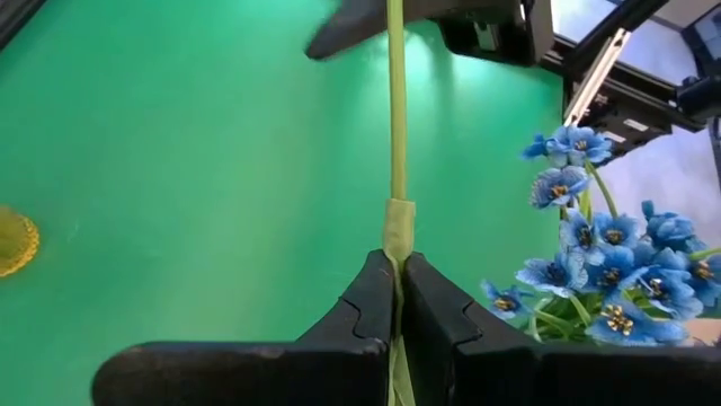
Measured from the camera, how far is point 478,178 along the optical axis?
0.50m

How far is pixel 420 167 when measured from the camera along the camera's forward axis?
0.48 m

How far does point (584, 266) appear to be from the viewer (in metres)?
0.17

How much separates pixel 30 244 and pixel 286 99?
303mm

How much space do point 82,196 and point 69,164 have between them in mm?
41

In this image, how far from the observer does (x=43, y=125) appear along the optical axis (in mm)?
384

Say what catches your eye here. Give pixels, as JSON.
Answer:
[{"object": "long green flower stem", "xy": [397, 134]}]

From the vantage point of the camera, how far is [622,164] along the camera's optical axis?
1.72m

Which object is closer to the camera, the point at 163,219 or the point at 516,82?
the point at 163,219

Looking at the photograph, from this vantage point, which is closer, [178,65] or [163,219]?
[163,219]

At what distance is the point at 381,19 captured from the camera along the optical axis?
0.419 ft

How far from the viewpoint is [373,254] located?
10.2cm

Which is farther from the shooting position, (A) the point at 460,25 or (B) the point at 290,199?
(B) the point at 290,199

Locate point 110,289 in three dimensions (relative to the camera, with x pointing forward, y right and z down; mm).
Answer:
(348, -244, 80)

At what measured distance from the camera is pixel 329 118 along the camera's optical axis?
1.555 feet

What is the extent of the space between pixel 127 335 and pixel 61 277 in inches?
3.31

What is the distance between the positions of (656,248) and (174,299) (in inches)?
15.15

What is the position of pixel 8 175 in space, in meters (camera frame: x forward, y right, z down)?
(0.360, -0.354, -0.031)
